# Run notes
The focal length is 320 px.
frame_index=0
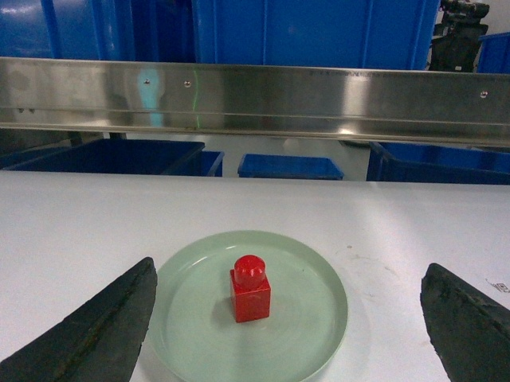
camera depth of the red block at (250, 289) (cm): 27.3
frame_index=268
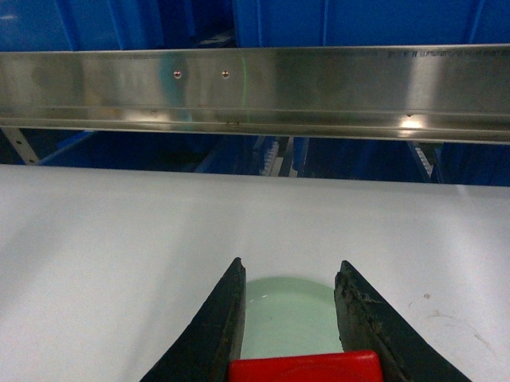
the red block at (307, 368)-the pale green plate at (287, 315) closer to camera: red block
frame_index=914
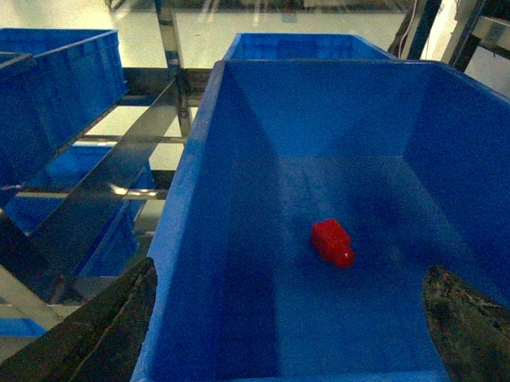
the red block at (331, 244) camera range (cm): 36.7
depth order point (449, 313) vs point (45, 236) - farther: point (45, 236)
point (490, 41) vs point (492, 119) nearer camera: point (492, 119)
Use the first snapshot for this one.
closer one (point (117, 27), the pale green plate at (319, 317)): pale green plate at (319, 317)
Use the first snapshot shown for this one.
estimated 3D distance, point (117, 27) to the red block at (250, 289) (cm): 39.2
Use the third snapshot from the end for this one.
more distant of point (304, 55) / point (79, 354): point (304, 55)
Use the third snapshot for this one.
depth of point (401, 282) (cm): 36.6
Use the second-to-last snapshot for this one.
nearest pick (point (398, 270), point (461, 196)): point (398, 270)
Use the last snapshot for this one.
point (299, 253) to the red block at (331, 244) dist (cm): 5.0
